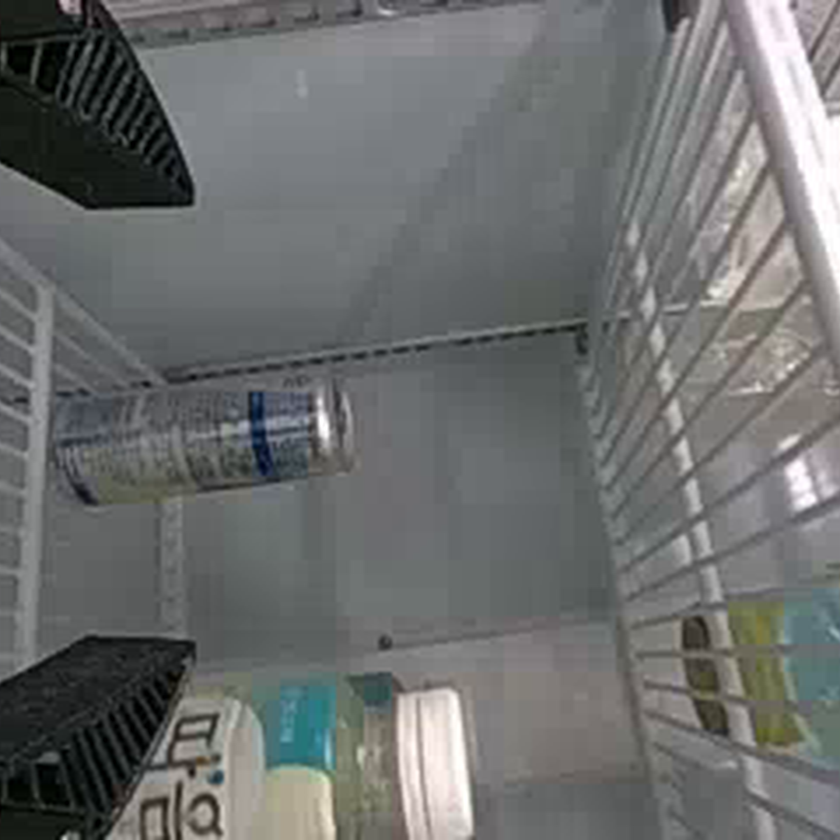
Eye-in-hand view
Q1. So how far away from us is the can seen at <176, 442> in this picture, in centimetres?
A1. 34.0cm

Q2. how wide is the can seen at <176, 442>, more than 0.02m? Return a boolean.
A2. true

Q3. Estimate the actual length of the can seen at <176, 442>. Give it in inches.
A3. 5.3in

